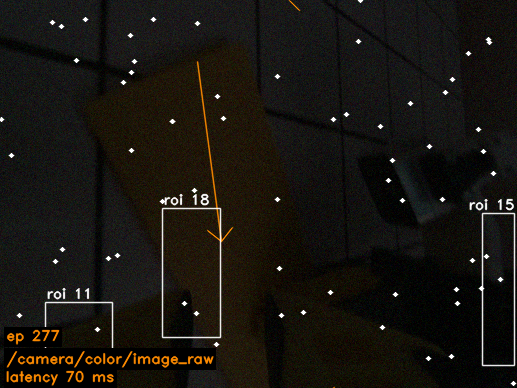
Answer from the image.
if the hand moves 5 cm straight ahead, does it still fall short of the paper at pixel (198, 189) yep
